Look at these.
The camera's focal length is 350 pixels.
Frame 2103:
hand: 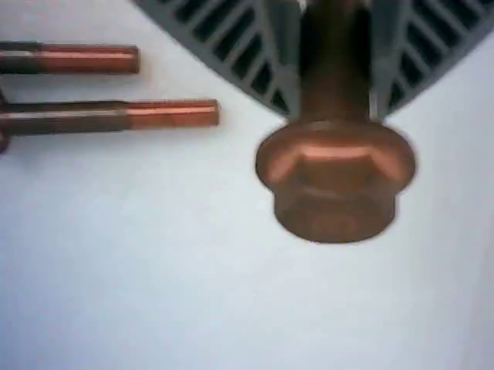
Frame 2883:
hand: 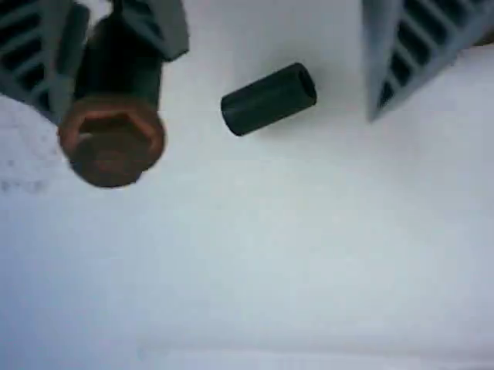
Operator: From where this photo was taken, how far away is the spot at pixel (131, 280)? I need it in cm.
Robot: 26.0
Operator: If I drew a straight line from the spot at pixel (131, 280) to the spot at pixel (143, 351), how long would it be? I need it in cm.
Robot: 5.1
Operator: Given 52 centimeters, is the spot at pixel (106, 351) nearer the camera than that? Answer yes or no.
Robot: Yes
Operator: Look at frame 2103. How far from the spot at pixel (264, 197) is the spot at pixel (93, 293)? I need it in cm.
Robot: 13.6
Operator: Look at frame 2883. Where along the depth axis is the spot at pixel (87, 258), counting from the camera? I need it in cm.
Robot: 26.3
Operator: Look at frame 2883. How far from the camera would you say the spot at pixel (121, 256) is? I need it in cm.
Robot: 26.1
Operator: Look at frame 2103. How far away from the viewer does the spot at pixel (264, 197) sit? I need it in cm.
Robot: 24.1
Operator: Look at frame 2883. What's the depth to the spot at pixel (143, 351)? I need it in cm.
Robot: 25.0
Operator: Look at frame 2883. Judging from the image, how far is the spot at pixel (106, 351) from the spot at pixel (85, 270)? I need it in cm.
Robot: 5.9
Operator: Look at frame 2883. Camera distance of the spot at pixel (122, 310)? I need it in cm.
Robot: 25.7
